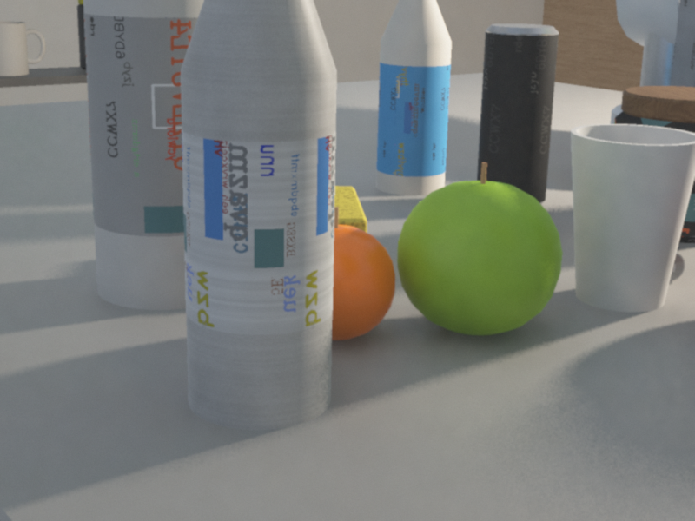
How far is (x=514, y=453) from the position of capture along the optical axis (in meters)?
0.397

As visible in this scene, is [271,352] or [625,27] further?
[625,27]

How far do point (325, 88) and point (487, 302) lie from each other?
0.148 m

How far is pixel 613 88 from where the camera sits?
4340mm

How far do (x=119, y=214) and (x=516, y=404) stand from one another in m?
0.228

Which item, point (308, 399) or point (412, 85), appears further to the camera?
point (412, 85)

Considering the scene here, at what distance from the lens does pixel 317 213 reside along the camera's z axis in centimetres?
39.8

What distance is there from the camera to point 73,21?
134.58 inches

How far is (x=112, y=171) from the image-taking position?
53.1 centimetres

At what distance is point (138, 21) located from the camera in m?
0.504

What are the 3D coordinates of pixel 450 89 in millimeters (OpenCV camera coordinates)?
(146, -242, 1474)

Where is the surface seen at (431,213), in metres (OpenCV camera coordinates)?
(0.040, -0.023, 0.497)

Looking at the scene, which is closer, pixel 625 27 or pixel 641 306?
pixel 641 306

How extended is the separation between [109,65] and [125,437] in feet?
0.664

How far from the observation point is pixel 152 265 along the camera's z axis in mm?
539

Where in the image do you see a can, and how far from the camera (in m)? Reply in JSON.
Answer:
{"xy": [518, 105], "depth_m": 0.753}

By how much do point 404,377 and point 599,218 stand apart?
154mm

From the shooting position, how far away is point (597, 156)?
53.7 cm
